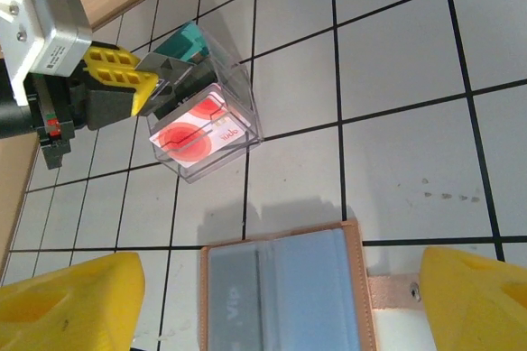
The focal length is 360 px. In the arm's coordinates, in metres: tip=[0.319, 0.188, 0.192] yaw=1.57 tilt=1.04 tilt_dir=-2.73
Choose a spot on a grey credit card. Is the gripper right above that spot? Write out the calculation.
Grey credit card: at (234, 306)
Going straight down, the gripper lands at: (439, 290)
Gap right in the picture ≈ -0.162 m
Gap up in the picture ≈ -0.006 m
Picture right, in the arm's axes = (cos(yaw), sin(yaw)) = (cos(1.57), sin(1.57)) = (0.001, 1.000)
Picture up, in the arm's axes = (-sin(yaw), cos(yaw)) = (-1.000, 0.001)
Move = gap right · picture right + gap up · picture up = -0.162 · (0.001, 1.000) + (-0.006) · (-1.000, 0.001) = (0.006, -0.162) m
Goal = tip + move = (0.319, 0.188) + (0.006, -0.162) = (0.325, 0.026) m
Distance to move = √(0.006² + (-0.162)²) = 0.162 m
Lined up (within 0.02 m)? 0.162 ≥ 0.02, so no
